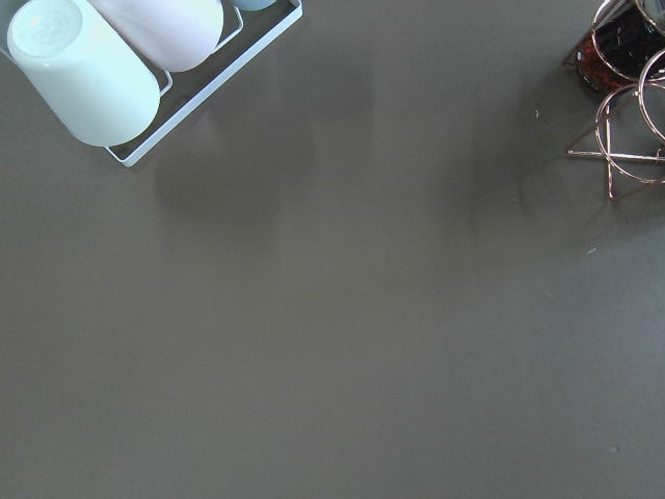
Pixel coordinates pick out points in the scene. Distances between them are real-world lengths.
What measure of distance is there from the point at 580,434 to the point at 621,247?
168 mm

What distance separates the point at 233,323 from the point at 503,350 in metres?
0.237

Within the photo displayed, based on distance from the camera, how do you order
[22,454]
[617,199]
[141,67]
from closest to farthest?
[141,67] → [22,454] → [617,199]

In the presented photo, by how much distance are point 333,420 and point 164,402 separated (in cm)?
14.5

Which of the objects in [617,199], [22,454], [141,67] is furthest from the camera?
[617,199]

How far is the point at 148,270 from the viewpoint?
435 millimetres

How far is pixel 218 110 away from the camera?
1.514 feet

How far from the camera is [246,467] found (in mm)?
405

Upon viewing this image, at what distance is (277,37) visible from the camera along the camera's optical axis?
0.474 metres

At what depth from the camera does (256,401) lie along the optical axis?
1.359 feet

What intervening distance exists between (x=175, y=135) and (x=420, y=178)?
23.4 centimetres

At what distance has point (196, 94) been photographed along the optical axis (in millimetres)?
463

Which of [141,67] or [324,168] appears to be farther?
[324,168]

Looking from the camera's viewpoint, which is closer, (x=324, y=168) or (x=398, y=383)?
(x=398, y=383)

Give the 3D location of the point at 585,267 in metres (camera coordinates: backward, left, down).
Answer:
(-0.433, -0.226, 0.014)

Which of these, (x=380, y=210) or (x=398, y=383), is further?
(x=380, y=210)

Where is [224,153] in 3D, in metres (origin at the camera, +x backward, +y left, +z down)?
(-0.454, 0.101, -0.093)

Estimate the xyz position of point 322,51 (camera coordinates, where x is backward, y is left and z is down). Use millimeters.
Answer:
(-471, 10, -196)

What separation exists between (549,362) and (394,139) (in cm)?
24.2

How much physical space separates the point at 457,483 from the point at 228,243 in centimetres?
28.5

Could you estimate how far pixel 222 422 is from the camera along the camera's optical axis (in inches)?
16.19

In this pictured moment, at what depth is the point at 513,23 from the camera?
0.475 m

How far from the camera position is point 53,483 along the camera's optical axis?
0.403 metres
